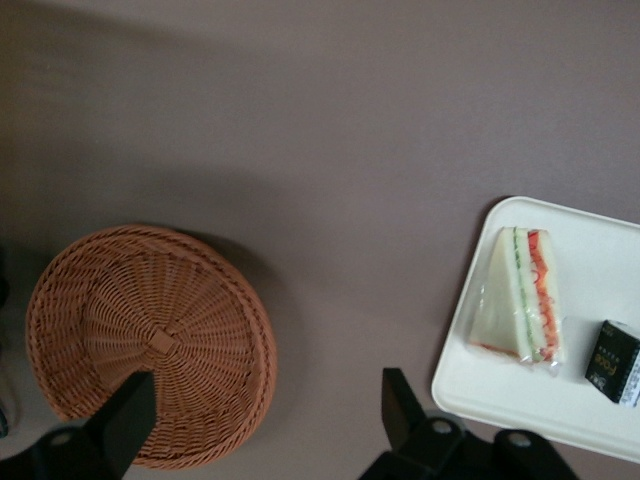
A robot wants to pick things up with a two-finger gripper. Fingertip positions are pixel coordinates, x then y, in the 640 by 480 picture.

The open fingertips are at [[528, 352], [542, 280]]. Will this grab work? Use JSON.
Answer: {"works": false, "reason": "finger_hits_object"}

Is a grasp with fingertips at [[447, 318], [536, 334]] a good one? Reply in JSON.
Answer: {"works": false, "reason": "finger_hits_object"}

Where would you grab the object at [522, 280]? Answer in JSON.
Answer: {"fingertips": [[495, 316], [572, 331]]}

